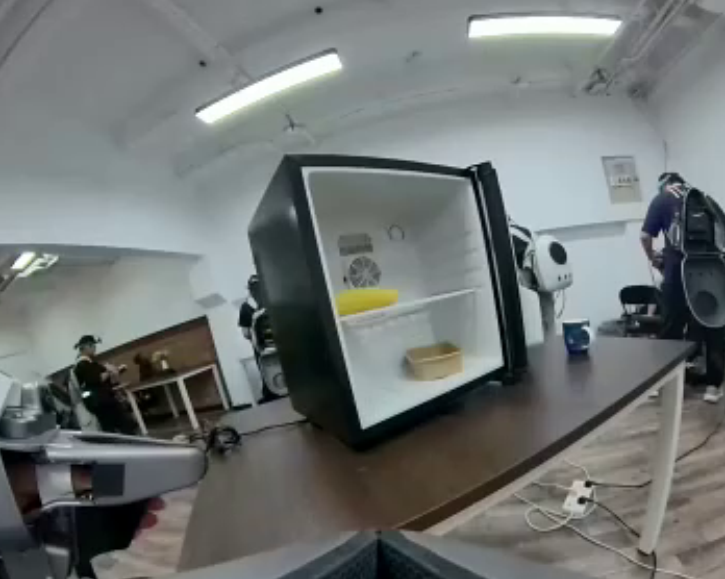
Q: Could you tell me how far apart the tan container at x=436, y=361 and pixel x=565, y=157 really are?
A: The distance separating the tan container at x=436, y=361 and pixel x=565, y=157 is roughly 3.71 metres.
Q: Camera-to-tan container at x=436, y=361 range?
A: By my estimate, the tan container at x=436, y=361 is 0.63 metres from the camera.
Q: If you measured straight from pixel x=582, y=230 to pixel x=307, y=82 with a ruler, what would you get?
A: Pixel x=307, y=82 lies at a distance from pixel x=582, y=230 of about 3.23 metres.
Q: camera to pixel x=307, y=82 distance pls
A: In camera coordinates, pixel x=307, y=82 has a depth of 2.91 metres.
Q: Does pixel x=582, y=230 or pixel x=607, y=532 sit farther from the camera?
A: Checking pixel x=582, y=230 against pixel x=607, y=532, the farther from the camera turns out to be pixel x=582, y=230.
Q: Checking: how far is pixel x=628, y=140 from my camera right now?
A: From the viewpoint of this photo, pixel x=628, y=140 is 2.99 metres away.
Q: distance from camera to pixel x=388, y=392?
A: The scene depth at pixel x=388, y=392 is 0.61 metres.
Q: How far away does pixel x=419, y=103 sit from the point where this was shot?
A: In this image, the depth of pixel x=419, y=103 is roughly 3.36 metres.
